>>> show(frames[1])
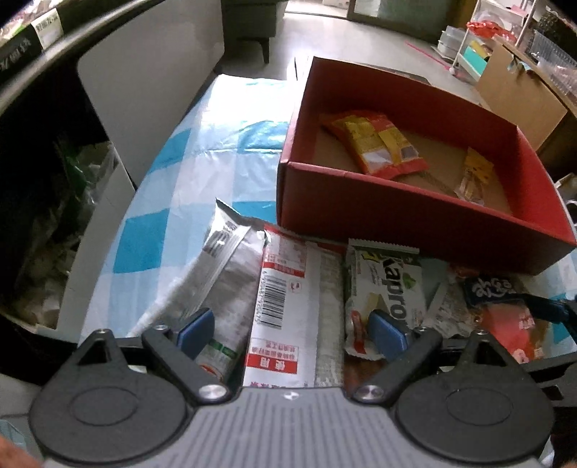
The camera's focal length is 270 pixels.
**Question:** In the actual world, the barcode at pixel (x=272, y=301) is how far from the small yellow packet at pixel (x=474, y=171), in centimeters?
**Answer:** 27.0

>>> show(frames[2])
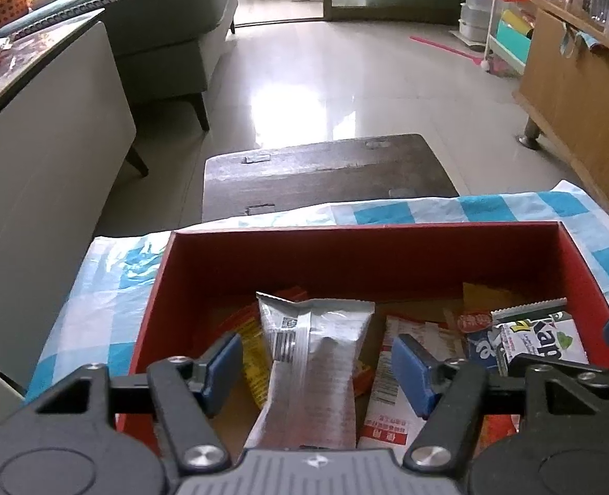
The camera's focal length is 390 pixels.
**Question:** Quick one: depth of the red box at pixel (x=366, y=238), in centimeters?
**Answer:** 24.5

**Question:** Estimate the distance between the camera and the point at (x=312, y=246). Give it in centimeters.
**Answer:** 24.9

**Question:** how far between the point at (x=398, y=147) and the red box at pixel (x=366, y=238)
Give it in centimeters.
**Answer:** 24.3

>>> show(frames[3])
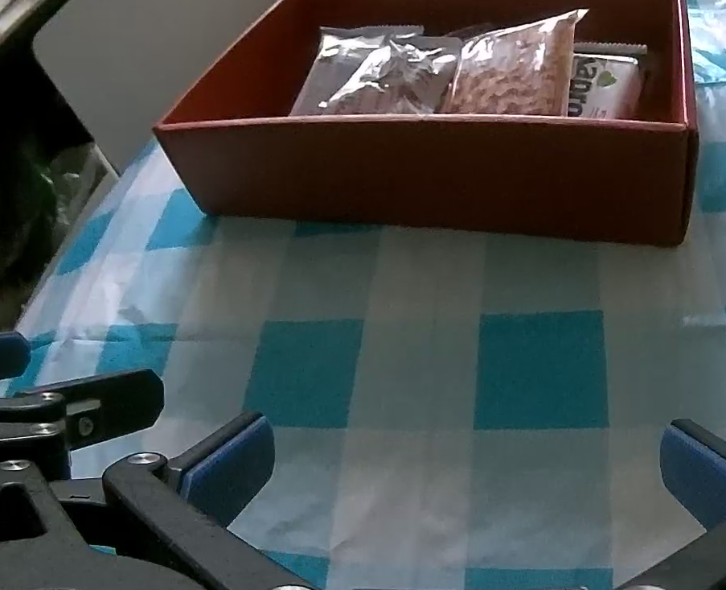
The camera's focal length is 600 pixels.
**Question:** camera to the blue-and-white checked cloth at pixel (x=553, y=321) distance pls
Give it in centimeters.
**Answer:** 25.0

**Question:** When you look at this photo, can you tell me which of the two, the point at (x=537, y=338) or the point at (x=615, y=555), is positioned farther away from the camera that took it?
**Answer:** point at (x=537, y=338)

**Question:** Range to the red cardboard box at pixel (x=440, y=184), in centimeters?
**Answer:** 27.4

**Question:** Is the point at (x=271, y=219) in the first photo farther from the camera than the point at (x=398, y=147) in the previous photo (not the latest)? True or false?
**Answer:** False

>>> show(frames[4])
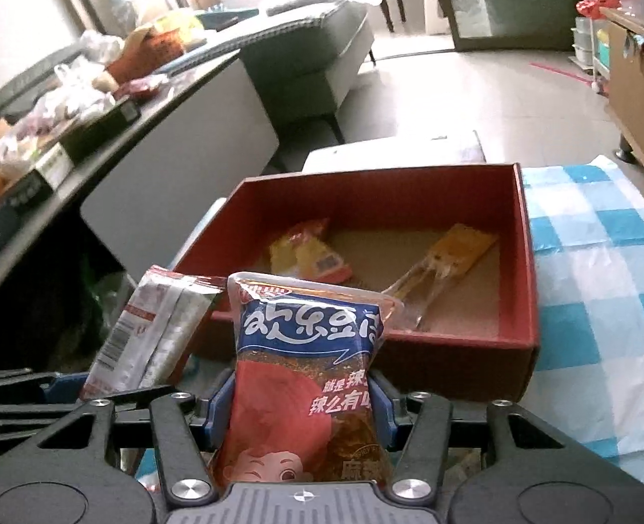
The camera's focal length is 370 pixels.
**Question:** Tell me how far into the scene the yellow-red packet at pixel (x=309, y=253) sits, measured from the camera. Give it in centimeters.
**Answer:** 34.5

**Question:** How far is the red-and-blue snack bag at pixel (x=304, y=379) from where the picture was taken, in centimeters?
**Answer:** 12.0

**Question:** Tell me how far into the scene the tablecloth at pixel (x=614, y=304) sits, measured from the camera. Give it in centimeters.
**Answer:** 23.2

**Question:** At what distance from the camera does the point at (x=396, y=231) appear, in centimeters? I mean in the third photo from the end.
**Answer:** 24.2

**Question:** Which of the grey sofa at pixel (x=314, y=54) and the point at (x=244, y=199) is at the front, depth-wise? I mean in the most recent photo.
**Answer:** point at (x=244, y=199)

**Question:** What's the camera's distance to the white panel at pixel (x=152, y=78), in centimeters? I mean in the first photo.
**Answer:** 33.8

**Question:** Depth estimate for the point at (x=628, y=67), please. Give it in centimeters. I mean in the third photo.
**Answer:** 26.6

